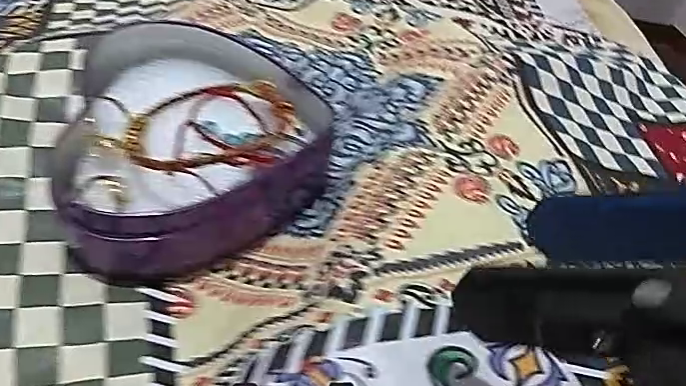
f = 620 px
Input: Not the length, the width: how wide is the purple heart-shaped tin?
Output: The purple heart-shaped tin is roughly 89 mm across.
